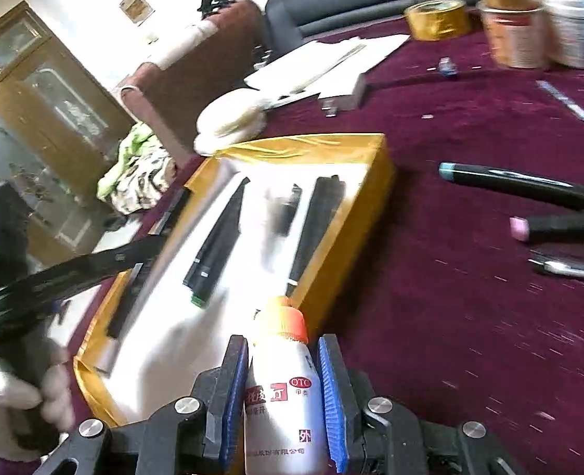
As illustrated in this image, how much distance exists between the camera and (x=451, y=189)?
22.6cm

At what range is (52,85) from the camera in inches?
86.58

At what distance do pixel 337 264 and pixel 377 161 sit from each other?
88 millimetres

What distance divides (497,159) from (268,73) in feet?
1.548

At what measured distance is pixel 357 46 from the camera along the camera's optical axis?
488 mm

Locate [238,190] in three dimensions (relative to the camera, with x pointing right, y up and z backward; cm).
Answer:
(-5.7, 5.2, -34.5)

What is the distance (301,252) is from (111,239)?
2860 mm

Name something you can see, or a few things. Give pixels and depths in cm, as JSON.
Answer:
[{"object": "tape roll", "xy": [438, 20], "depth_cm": 37.3}, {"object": "maroon cloth", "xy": [510, 355], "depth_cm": 13.7}, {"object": "small white bottle", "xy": [284, 397], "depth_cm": 8.7}]

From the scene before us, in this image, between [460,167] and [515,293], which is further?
[460,167]

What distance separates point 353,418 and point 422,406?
0.105 m

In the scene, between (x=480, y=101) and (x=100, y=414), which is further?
(x=480, y=101)

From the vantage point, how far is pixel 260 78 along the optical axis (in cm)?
55.6

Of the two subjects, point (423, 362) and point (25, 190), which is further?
point (25, 190)

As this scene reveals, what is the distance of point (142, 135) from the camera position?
2.040m

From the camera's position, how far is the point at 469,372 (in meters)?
0.145

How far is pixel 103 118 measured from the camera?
2.680 meters

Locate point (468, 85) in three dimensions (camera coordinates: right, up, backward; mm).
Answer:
(201, 177, -295)

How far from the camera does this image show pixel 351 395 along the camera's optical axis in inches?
3.13
